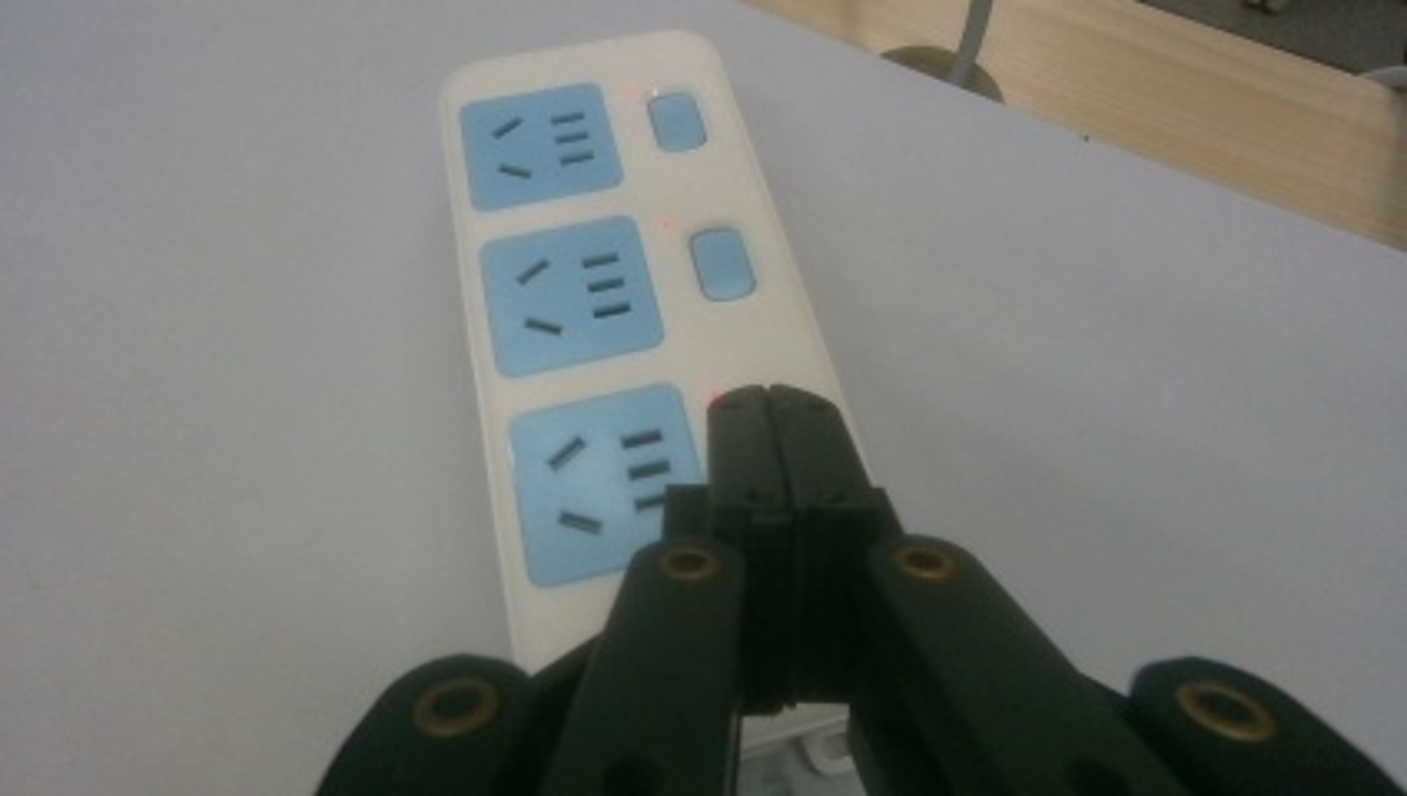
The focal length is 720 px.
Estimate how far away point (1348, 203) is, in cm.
22.8
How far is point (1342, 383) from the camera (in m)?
0.178
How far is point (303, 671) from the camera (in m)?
0.148
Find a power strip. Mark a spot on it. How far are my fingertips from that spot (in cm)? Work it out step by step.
Where the fingertips would meet: at (758, 453), depth ~ 11.2 cm
Power strip: at (638, 310), depth ~ 15.0 cm
Ahead = object depth - fingertip depth = 15.0 - 11.2 = 3.8 cm
Right of the fingertips ~ -2.2 cm
Down from the fingertips ~ -2.7 cm
Distance = sqrt(ahead**2 + right**2 + down**2) = sqrt(3.8**2 + (-2.2)**2 + (-2.7)**2) = 5.2 cm
